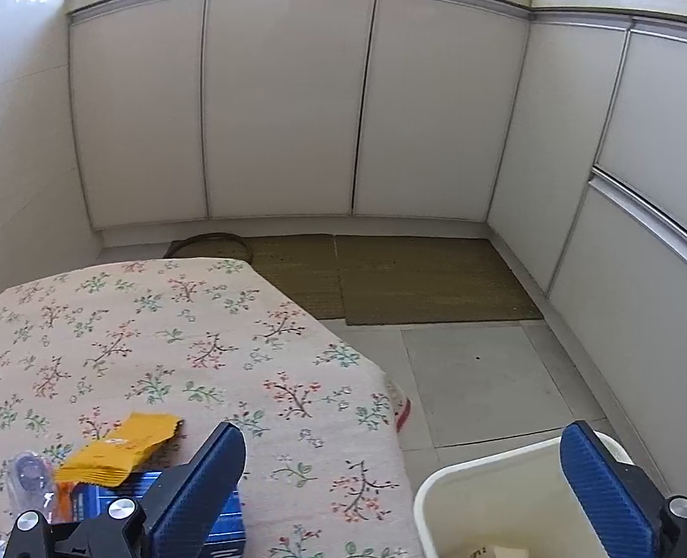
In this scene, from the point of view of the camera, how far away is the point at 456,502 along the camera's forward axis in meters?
0.292

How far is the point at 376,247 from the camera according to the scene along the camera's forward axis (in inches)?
43.56

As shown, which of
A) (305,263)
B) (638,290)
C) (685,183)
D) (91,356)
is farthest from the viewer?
(305,263)

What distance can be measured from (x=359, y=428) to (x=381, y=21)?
0.879m

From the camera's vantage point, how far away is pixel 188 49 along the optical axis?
2.553 ft

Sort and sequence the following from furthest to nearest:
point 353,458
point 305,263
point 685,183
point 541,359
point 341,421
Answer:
point 305,263 > point 541,359 > point 685,183 > point 341,421 > point 353,458

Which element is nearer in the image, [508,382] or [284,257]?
[508,382]

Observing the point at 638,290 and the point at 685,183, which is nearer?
the point at 685,183

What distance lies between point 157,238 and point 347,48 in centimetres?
74.5

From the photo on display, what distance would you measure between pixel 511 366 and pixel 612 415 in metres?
0.240

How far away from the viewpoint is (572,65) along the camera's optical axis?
643mm

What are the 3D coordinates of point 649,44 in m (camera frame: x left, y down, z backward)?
(-0.483, -0.422, -0.414)

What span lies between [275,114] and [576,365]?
91.9cm

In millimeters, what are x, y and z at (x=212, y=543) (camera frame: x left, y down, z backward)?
(90, 159, -194)

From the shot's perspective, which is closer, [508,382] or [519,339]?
[508,382]

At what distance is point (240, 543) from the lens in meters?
0.204

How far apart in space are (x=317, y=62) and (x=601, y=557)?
1.053m

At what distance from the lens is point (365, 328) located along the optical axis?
0.827 metres

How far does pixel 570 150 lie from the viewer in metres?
0.688

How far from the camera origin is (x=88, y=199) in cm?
95.9

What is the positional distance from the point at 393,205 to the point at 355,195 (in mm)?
113

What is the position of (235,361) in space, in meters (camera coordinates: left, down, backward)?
(0.112, 0.081, -0.382)

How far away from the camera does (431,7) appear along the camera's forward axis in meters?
0.763
